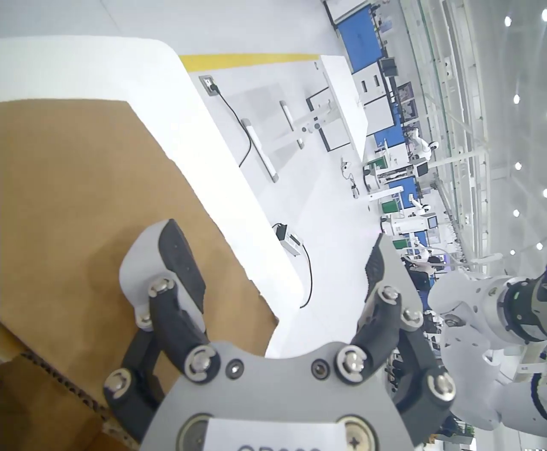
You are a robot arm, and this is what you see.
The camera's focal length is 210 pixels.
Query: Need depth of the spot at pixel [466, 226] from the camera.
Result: Roughly 5.30 m.
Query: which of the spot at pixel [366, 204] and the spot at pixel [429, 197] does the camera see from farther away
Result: The spot at pixel [429, 197].
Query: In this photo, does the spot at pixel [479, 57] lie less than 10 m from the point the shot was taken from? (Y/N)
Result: Y.
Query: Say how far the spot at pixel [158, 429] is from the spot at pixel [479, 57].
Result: Roughly 7.25 m.
